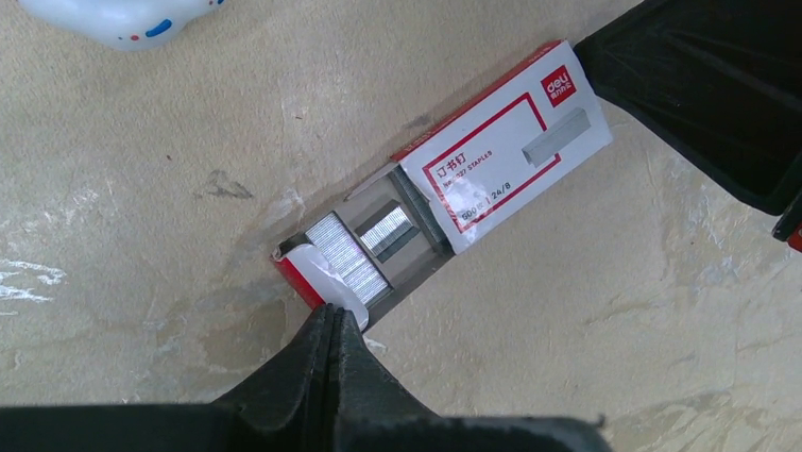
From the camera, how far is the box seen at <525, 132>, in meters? 0.149 m, roughly.
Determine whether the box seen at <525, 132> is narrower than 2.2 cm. no
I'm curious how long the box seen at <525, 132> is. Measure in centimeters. It comes to about 11.7 cm.
